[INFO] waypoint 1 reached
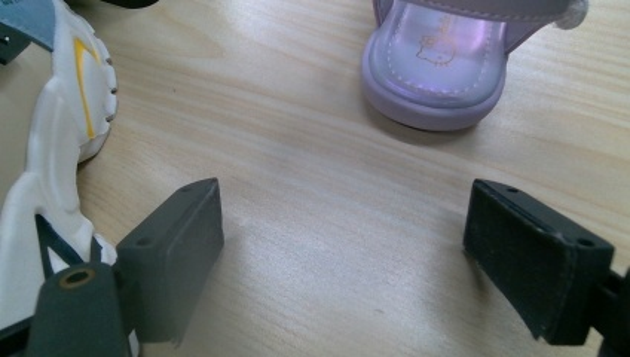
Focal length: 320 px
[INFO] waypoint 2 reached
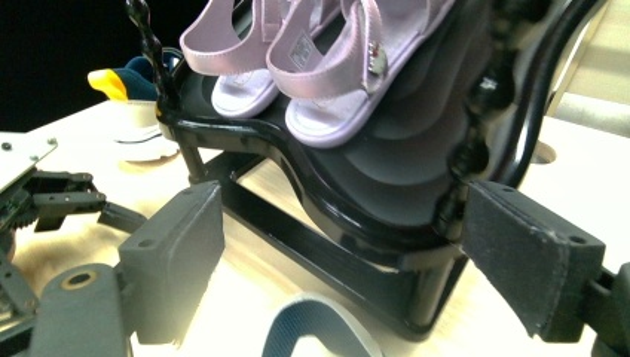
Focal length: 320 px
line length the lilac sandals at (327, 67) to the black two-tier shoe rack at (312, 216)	7.8 centimeters
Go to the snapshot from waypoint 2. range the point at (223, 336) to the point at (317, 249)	9.3 centimeters
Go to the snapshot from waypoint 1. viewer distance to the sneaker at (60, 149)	9.7 centimeters
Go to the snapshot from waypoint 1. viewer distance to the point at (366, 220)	10.9 centimeters
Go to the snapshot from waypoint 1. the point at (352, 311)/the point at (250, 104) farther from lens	The point at (250, 104)
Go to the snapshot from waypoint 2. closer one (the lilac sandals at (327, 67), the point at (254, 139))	The lilac sandals at (327, 67)
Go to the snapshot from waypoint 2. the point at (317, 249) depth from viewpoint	26.3 centimeters
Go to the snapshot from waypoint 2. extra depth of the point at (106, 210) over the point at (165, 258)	21.1 centimeters
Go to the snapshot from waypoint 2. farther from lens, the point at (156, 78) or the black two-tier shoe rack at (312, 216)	The point at (156, 78)
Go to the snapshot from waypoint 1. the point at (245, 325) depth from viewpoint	9.4 centimeters
